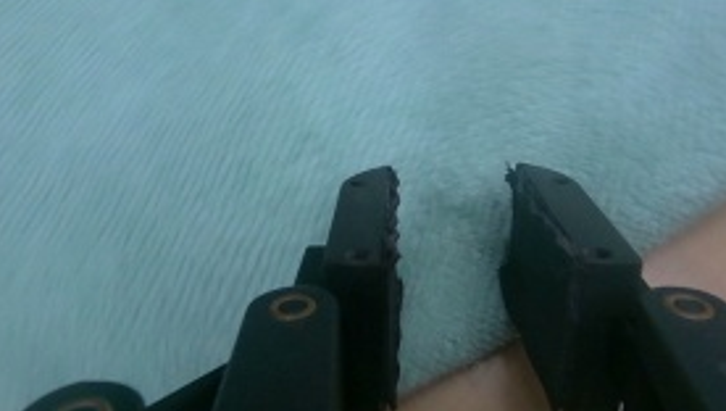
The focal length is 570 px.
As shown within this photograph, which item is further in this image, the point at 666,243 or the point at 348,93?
the point at 348,93

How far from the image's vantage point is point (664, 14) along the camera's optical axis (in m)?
0.111

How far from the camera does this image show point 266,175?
109 millimetres

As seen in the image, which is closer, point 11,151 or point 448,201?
point 448,201

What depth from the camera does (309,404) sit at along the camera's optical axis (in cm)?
5.7

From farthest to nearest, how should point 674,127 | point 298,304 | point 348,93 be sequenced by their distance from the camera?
1. point 348,93
2. point 674,127
3. point 298,304

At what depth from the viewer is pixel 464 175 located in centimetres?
10.0

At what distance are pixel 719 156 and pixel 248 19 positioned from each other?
0.106 metres

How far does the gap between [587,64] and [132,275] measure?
9.3cm

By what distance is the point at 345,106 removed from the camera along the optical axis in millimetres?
116

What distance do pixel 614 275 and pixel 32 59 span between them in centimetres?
14.0

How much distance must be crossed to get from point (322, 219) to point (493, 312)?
0.109 ft

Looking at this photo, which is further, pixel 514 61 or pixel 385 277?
pixel 514 61

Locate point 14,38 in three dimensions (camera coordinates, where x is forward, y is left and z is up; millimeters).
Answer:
(149, 88, 42)

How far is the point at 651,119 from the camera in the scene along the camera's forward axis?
99 mm

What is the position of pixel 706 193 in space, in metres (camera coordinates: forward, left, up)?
(0.091, -0.057, 0.002)

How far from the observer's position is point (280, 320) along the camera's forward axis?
0.069m

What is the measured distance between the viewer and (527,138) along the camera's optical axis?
0.103 m

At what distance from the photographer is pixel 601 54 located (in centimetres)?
11.0

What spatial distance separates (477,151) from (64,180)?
0.268 feet

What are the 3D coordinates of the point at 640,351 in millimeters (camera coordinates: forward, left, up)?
(66, -33, -17)

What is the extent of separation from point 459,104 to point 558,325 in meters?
0.052

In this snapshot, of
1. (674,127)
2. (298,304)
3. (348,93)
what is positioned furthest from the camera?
(348,93)
